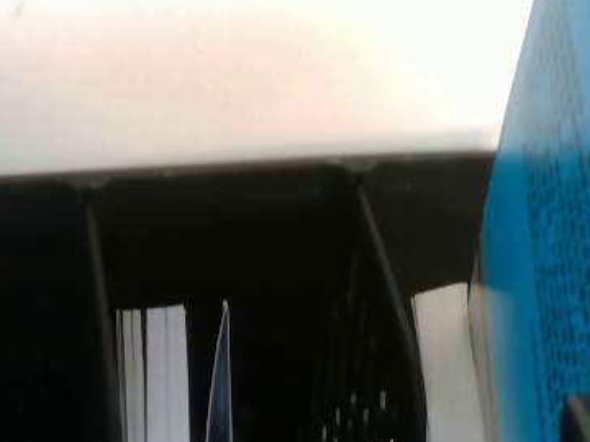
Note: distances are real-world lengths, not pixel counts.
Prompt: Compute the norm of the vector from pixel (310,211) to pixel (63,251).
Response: 75 millimeters

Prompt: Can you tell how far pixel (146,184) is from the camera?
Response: 296 millimeters

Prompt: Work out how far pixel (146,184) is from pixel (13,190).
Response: 37 millimeters

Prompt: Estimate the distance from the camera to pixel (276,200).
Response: 305 millimeters

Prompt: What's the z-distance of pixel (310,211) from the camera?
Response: 309 millimeters

